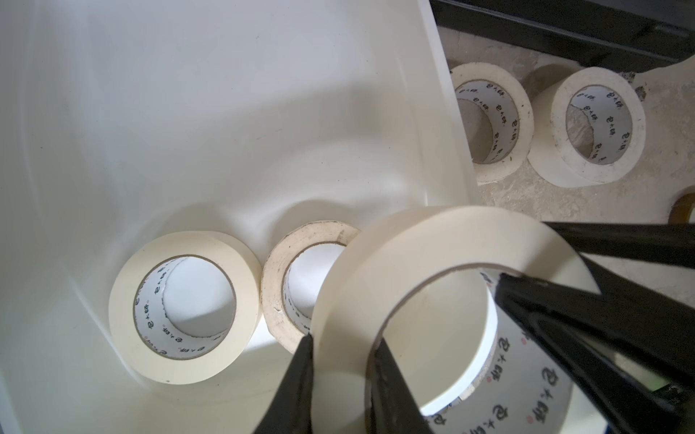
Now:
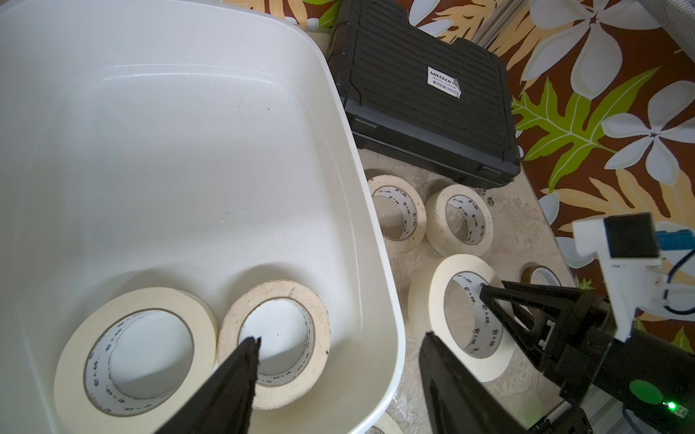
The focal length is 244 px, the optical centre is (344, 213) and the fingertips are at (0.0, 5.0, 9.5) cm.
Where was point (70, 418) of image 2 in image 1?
[130, 358]
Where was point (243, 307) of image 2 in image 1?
[284, 254]
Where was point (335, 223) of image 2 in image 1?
[395, 143]
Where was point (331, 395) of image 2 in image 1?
[393, 351]
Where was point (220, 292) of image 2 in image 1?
[261, 232]
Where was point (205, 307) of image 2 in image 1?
[242, 252]
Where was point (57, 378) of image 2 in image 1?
[110, 321]
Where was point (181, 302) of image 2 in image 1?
[216, 248]
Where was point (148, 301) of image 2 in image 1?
[181, 247]
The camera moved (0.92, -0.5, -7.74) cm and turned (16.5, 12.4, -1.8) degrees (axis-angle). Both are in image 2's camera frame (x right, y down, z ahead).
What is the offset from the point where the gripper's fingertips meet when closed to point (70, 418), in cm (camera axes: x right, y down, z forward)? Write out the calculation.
Same point in image 1: (130, 358)
Lens distortion: small
Corrected for the turn = (130, 358) rotated by (-16.5, -12.4, 1.8) degrees = (-104, 544)
Disparity in x = -104 - 70 = -174 px
Pixels from centre = -104 - 344 = -448 px
Depth = (focal length × move right - pixels from centre × move ahead) / disparity = (244 × 0.92 - (-448) × (-7.74)) / (-174) = (224.48 - 3467.52) / (-174) = -3243.04 / (-174) = 18.6 cm
Right of the camera ≈ -21.1 cm
Down from the camera ≈ 14.7 cm
Offset = (right, down, depth) - fingertips = (-21.1, 14.7, 18.6) - (0.0, 5.0, 9.5) = (-21.1, 9.7, 9.1) cm
Would the fingertips close on that exact spot? no
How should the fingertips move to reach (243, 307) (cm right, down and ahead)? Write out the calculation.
Same point in image 1: (284, 254)
Lens distortion: small
Corrected for the turn = (284, 254) rotated by (-16.5, -12.4, 1.8) degrees = (211, 337)
Disparity in x = 211 - 243 = -32 px
Pixels from centre = 211 - 344 = -133 px
Depth = (focal length × move right - pixels from centre × move ahead) / disparity = (244 × 0.92 - (-133) × (-7.74)) / (-32) = (224.48 - 1029.42) / (-32) = -804.94 / (-32) = 25.2 cm
Right of the camera ≈ -10.5 cm
Down from the camera ≈ 9.2 cm
Offset = (right, down, depth) - fingertips = (-10.5, 9.2, 25.2) - (0.0, 5.0, 9.5) = (-10.5, 4.2, 15.7) cm
Would the fingertips close on that exact spot? no
